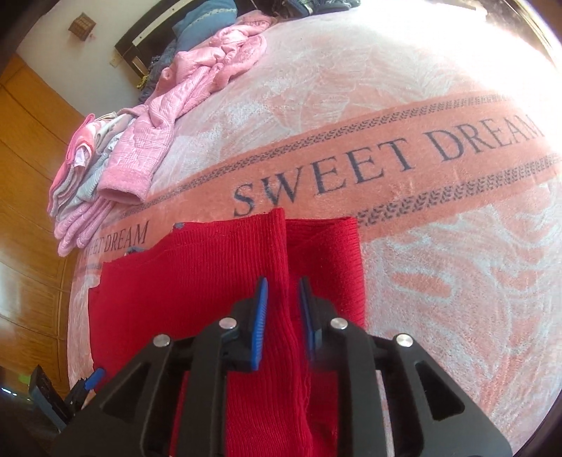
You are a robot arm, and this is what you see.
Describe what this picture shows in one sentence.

Black gripper fingers reach over red folded cloth on a pale mattress printed with the words "SWEET DREAM", with pink and other crumpled fabrics along the far left edge.

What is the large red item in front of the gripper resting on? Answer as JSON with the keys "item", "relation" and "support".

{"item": "large red item", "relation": "on", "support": "mattress"}

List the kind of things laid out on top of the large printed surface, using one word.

Fabrics

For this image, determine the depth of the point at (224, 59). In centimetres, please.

About 45.3 centimeters.

